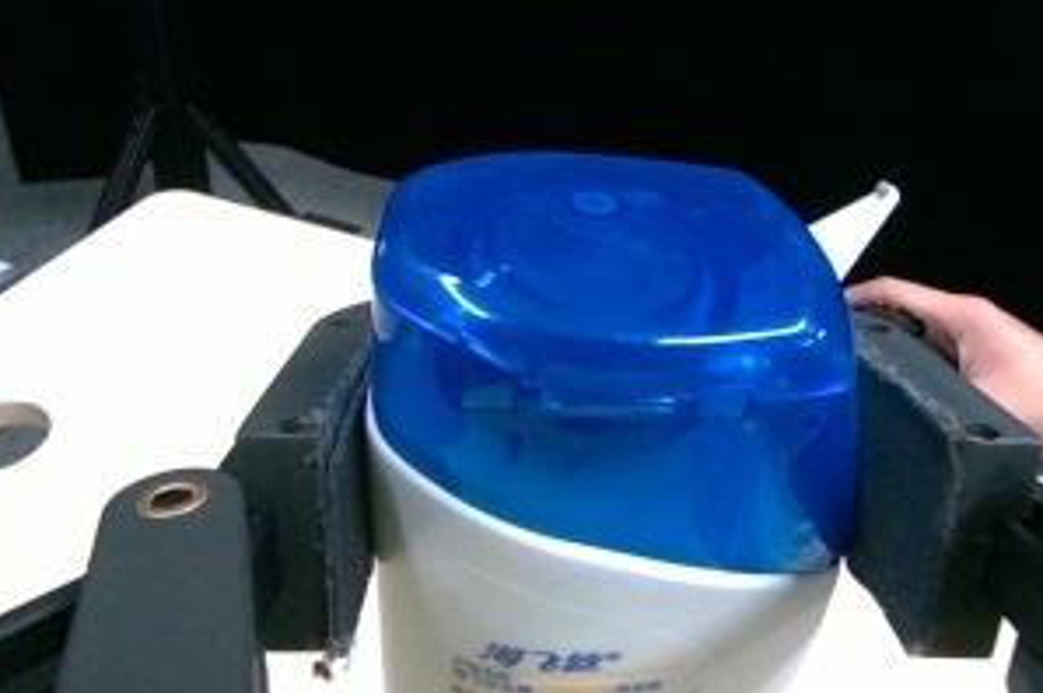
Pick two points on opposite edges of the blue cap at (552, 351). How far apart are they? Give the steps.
Real size ≈ 4.7 cm
Edge pixels: (377, 336), (851, 379)
Size in the image = √((851 − 377)² + (379 − 336)²) = 476 px
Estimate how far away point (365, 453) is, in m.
0.084
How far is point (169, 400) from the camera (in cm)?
41.0
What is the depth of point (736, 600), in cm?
7.5
